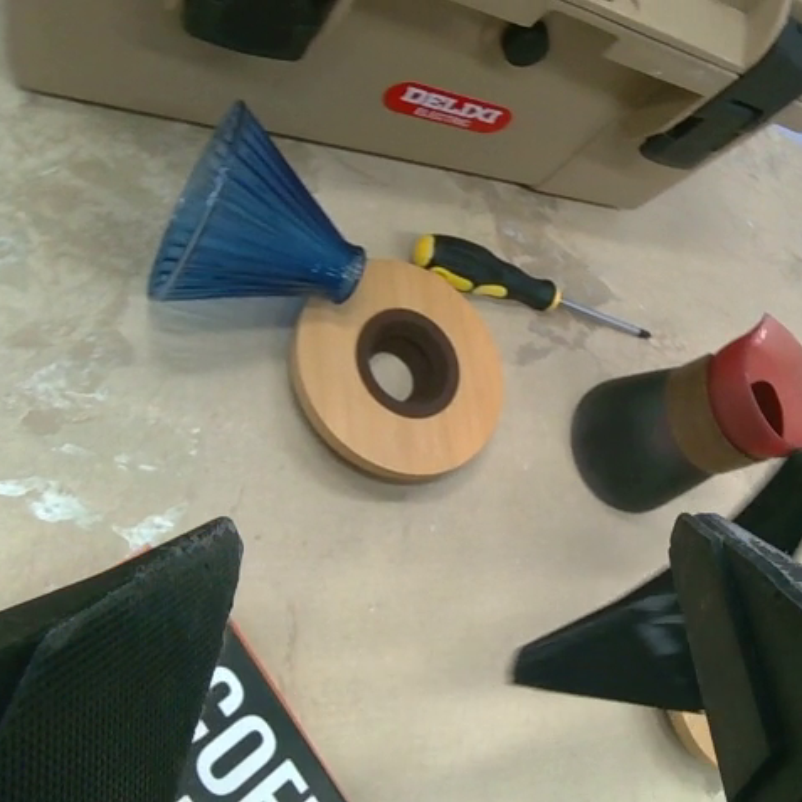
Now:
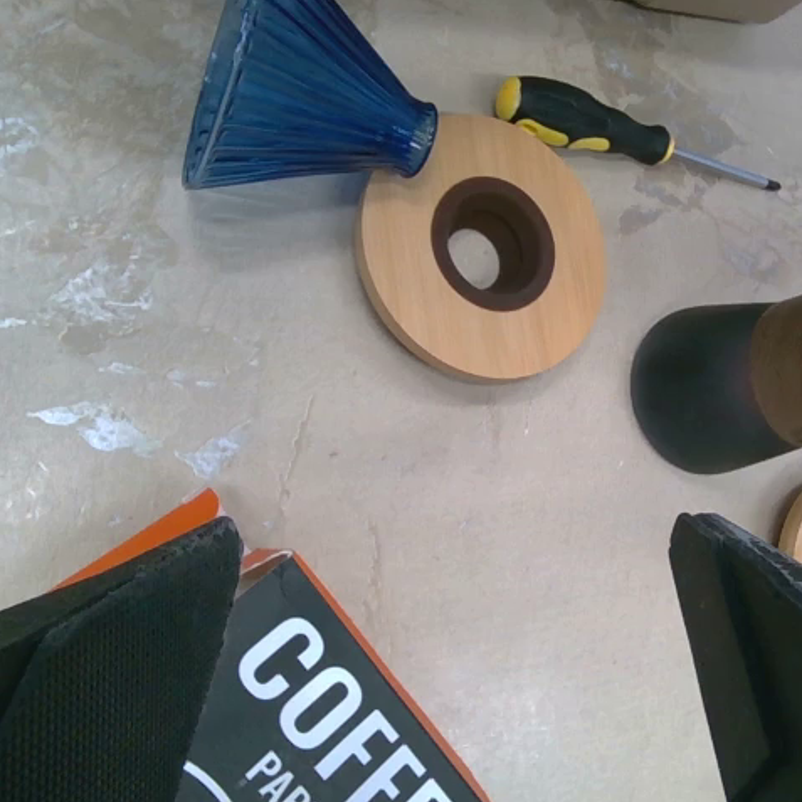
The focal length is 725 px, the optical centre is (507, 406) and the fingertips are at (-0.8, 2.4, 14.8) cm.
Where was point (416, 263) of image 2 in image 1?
[342, 374]
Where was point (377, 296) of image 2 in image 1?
[307, 400]
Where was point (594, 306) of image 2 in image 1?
[493, 419]
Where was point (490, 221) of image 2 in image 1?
[405, 346]
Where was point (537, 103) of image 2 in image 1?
[446, 255]
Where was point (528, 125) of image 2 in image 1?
[440, 272]
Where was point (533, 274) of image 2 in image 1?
[441, 390]
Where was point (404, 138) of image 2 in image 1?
[337, 271]
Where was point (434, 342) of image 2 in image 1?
[355, 440]
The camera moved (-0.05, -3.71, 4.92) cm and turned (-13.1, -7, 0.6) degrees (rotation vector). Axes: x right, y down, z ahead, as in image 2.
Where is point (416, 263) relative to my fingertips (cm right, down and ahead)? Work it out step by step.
Same point in image 1: (342, 374)
Lens distortion: small
Corrected for the turn = (342, 374) rotated by (13.1, 7, -0.6) degrees = (428, 207)
Disparity in y = 207 - 263 = -56 px
Pixels from centre = 207 - 406 = -199 px
Depth = (focal length * move down - pixels from centre * move ahead) / disparity = (725 * (-3.71) - (-199) * 4.92) / (-56) = (-2689.75 - (-979.08)) / (-56) = -1710.67 / (-56) = 30.5 cm
Right of the camera = (x - centre x) * depth / focal length = (416 - 507) * 30.5 / 725 = -3.8 cm
Down from the camera = (y - centre y) * depth / focal length = (263 - 406) * 30.5 / 725 = -6.0 cm
From the fingertips = (right, down, depth) - fingertips = (-3.8, -6.0, 30.5) - (-0.8, 2.4, 14.8) = (-3.0, -8.4, 15.7) cm
Would closing now pinch that exact spot? no
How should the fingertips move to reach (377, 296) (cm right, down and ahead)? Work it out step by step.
Same point in image 1: (307, 400)
Lens distortion: small
Corrected for the turn = (307, 400) rotated by (13.1, 7, -0.6) degrees = (395, 235)
Disparity in y = 235 - 296 = -61 px
Pixels from centre = 235 - 406 = -171 px
Depth = (focal length * move down - pixels from centre * move ahead) / disparity = (725 * (-3.71) - (-171) * 4.92) / (-61) = (-2689.75 - (-841.32)) / (-61) = -1848.43 / (-61) = 30.3 cm
Right of the camera = (x - centre x) * depth / focal length = (377 - 507) * 30.3 / 725 = -5.4 cm
Down from the camera = (y - centre y) * depth / focal length = (296 - 406) * 30.3 / 725 = -4.6 cm
From the fingertips = (right, down, depth) - fingertips = (-5.4, -4.6, 30.3) - (-0.8, 2.4, 14.8) = (-4.6, -7.0, 15.5) cm
Would closing now pinch that exact spot? no
